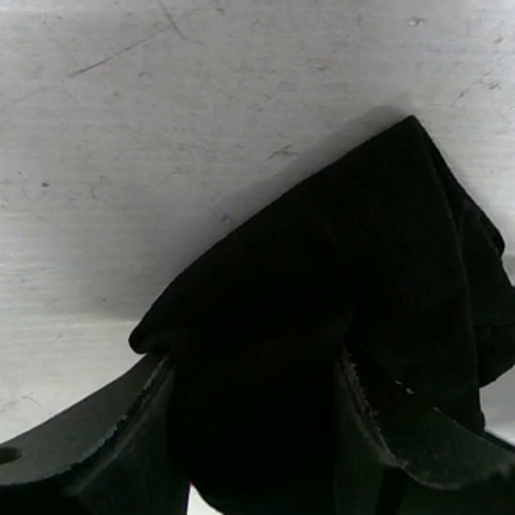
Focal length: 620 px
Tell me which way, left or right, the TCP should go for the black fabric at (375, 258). right
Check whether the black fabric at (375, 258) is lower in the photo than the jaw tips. no
